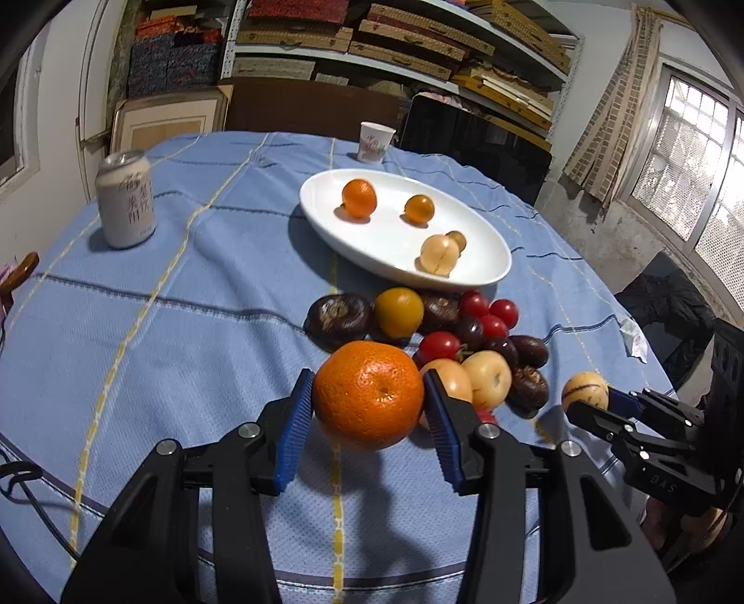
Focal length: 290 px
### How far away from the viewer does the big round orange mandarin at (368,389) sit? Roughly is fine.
0.10 metres

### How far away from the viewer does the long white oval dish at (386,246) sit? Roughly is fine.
0.30 metres

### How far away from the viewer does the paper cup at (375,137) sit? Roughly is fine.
0.50 metres

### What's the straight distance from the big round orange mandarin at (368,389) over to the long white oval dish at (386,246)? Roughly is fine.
0.22 metres

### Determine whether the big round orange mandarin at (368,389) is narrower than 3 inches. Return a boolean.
true

